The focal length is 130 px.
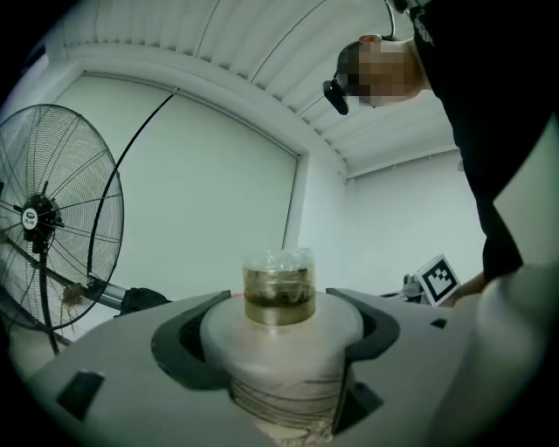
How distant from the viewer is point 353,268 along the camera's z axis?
184.2 cm

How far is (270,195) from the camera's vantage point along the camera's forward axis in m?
1.528

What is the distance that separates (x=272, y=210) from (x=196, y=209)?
2.607 ft

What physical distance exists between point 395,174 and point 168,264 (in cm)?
308.8

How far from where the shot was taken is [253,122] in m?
1.411

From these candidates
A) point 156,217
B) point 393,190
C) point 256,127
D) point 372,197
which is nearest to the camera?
point 156,217

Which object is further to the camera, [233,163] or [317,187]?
[317,187]

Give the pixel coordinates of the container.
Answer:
(279,371)

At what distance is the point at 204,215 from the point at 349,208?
2215 millimetres

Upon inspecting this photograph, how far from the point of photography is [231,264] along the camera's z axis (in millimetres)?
1187

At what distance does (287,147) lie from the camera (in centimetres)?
172.9

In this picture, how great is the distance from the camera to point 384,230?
1629 millimetres

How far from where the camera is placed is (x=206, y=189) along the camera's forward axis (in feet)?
3.681

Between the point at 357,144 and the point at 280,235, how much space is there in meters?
1.869

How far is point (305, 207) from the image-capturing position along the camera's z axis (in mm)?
1520

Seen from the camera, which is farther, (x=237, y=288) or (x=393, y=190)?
(x=393, y=190)

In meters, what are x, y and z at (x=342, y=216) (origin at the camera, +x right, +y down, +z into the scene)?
(1.030, -0.104, 2.028)

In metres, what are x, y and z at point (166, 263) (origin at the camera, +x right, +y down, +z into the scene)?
(-0.933, 0.330, 0.864)
